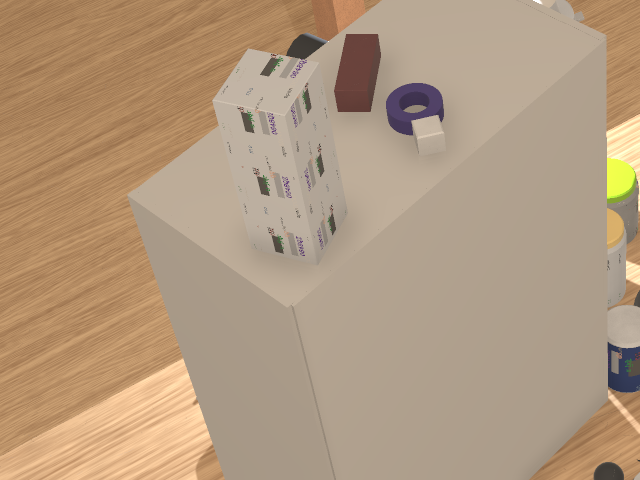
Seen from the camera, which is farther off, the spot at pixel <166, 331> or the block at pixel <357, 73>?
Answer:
The spot at pixel <166, 331>.
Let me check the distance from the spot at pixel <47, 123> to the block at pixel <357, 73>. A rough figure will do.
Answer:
240 centimetres.
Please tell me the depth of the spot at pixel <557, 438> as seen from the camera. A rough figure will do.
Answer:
201 centimetres.
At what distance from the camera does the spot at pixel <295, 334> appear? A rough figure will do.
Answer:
144 centimetres.
